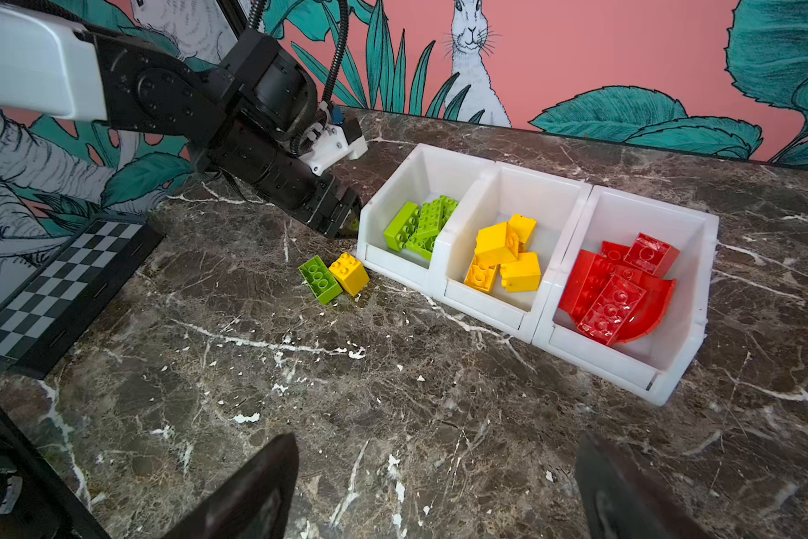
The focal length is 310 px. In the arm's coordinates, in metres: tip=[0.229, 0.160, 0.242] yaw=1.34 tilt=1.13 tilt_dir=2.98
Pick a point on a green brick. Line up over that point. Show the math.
Green brick: pixel (324, 285)
Where the gripper would land: (469, 499)
Offset right in the image ≈ -0.175 m
Offset up in the image ≈ 0.224 m
Image right, in the arm's axes = (cos(yaw), sin(yaw)) = (cos(1.34), sin(1.34)) = (0.229, 0.973)
Image up, in the arm's axes = (-sin(yaw), cos(yaw)) = (-0.973, 0.229)
Move = offset right * image right + offset up * image up = -0.175 * (0.229, 0.973) + 0.224 * (-0.973, 0.229) = (-0.258, -0.119) m
Goal = tip + move = (0.229, 0.160) + (-0.258, -0.119) = (-0.029, 0.041) m
Distance to move = sqrt((-0.258)^2 + (-0.119)^2) = 0.284 m
Lined up before moving (within 0.02 m)? 0.284 >= 0.02, so no
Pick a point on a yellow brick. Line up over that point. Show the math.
Yellow brick: pixel (348, 269)
Where the gripper would land: (469, 499)
Offset right in the image ≈ -0.132 m
Offset up in the image ≈ 0.225 m
Image right, in the arm's axes = (cos(yaw), sin(yaw)) = (cos(1.34), sin(1.34)) = (0.229, 0.973)
Image up, in the arm's axes = (-sin(yaw), cos(yaw)) = (-0.973, 0.229)
Move = offset right * image right + offset up * image up = -0.132 * (0.229, 0.973) + 0.225 * (-0.973, 0.229) = (-0.249, -0.077) m
Goal = tip + move = (0.229, 0.160) + (-0.249, -0.077) = (-0.020, 0.083) m
Distance to move = sqrt((-0.249)^2 + (-0.077)^2) = 0.261 m
Lined up before moving (within 0.02 m)? 0.261 >= 0.02, so no
